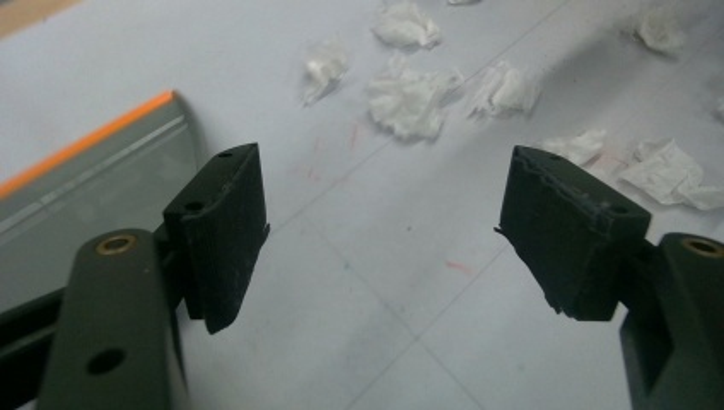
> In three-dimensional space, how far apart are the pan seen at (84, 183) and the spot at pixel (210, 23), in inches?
6.2
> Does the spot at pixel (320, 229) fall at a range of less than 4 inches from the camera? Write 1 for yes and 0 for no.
0
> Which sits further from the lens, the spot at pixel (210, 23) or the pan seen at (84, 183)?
spot at pixel (210, 23)
